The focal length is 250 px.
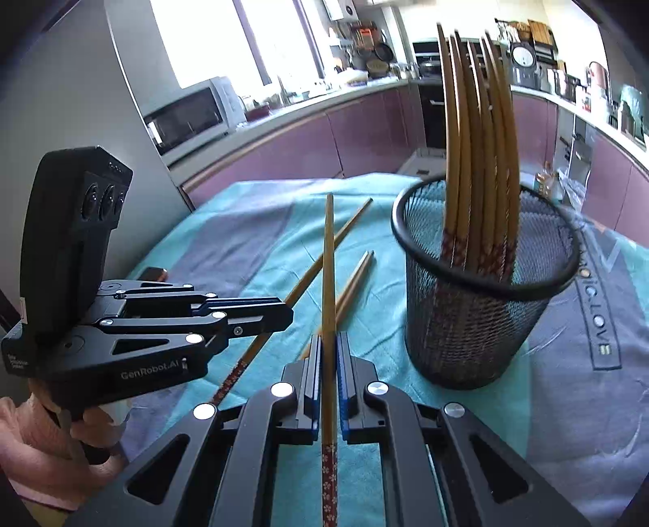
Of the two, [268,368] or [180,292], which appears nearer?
[180,292]

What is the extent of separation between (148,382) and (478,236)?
0.162m

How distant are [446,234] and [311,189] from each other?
272 mm

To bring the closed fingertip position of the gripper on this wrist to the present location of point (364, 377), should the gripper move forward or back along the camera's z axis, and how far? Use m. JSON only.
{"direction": "back", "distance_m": 0.039}

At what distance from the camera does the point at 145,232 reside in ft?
1.403

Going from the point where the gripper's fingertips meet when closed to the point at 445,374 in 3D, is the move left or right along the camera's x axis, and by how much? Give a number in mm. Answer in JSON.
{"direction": "right", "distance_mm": 71}

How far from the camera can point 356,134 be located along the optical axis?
118.0cm

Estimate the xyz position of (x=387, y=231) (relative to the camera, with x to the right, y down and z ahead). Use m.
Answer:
(0.065, -0.050, 0.247)

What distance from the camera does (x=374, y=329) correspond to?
7.02 inches

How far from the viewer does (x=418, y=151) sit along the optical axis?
207.6cm

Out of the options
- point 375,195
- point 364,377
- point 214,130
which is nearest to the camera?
point 364,377

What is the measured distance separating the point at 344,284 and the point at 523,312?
155 millimetres

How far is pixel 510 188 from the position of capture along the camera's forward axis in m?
0.094

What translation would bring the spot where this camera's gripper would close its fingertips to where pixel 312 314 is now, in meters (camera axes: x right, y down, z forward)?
(-0.012, -0.009, 0.074)

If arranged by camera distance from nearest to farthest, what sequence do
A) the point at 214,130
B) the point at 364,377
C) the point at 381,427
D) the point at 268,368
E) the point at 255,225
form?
the point at 381,427, the point at 364,377, the point at 268,368, the point at 255,225, the point at 214,130

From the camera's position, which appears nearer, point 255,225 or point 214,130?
point 255,225

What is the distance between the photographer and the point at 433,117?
5.749 ft

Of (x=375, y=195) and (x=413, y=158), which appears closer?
(x=375, y=195)

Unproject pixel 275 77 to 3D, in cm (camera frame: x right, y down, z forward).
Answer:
(-32.6, -133.5, 120.4)

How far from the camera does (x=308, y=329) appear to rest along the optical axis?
194 mm

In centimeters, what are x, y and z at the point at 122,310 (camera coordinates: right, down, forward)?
(-11.1, 1.6, 10.2)

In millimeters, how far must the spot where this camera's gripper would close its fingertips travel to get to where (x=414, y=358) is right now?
61

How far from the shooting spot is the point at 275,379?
6.68 inches

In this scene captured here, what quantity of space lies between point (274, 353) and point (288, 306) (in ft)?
0.182

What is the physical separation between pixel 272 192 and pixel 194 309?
0.317 m

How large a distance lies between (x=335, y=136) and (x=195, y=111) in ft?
2.098

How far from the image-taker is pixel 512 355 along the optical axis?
10.7 cm
